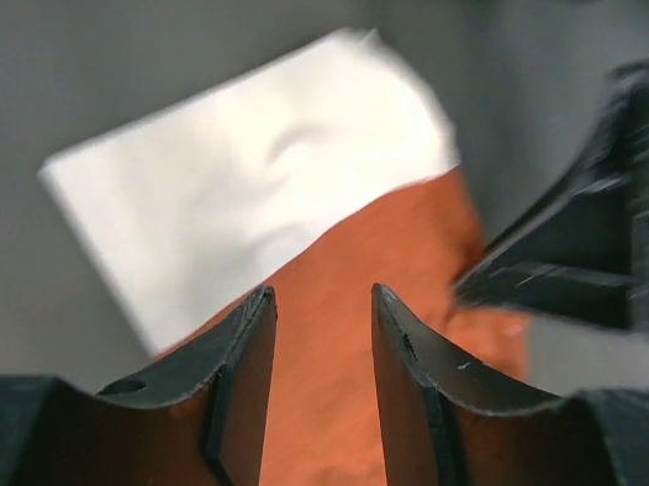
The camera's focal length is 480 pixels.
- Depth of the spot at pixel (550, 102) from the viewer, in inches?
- ~10.7 in
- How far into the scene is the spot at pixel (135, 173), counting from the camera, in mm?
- ~172 mm
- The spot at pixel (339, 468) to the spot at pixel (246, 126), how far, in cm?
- ~15.1 cm
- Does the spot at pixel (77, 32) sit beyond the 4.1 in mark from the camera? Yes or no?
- Yes
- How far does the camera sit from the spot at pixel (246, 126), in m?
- ~0.190 m
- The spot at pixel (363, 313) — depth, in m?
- ~0.216 m
